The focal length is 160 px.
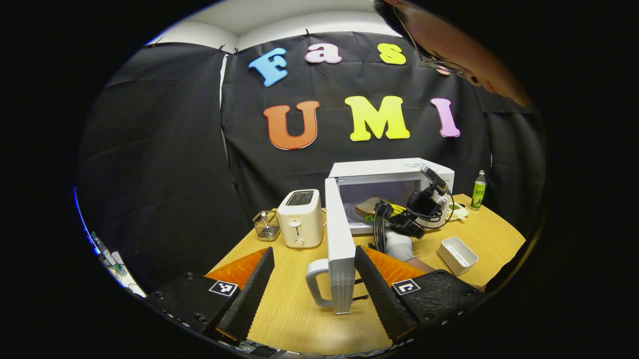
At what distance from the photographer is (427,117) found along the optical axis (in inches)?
26.55

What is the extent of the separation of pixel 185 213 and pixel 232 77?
925mm

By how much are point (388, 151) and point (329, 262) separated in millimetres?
784

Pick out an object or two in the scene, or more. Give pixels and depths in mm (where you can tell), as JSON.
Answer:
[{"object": "white microwave", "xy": [394, 194], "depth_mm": 595}, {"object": "toaster", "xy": [300, 218], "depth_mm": 439}, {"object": "door handle", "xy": [312, 282], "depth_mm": 165}, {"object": "wooden table", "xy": [294, 309]}]

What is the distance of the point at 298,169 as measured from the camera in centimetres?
81.7

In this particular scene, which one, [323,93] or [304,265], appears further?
[323,93]

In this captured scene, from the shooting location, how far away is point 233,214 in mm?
806

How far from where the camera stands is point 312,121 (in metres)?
0.768

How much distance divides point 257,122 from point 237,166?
0.978 ft

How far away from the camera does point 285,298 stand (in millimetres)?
267

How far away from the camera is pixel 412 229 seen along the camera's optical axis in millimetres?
289

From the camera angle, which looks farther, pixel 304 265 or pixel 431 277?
pixel 304 265

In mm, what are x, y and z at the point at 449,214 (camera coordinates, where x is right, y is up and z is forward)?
(545, -151, 481)

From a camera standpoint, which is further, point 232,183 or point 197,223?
point 232,183

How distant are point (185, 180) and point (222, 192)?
234mm

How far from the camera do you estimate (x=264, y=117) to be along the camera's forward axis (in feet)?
2.504

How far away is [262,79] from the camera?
0.709 m

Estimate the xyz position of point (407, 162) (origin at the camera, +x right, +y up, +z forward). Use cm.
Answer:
(33.7, 8.2, 52.8)
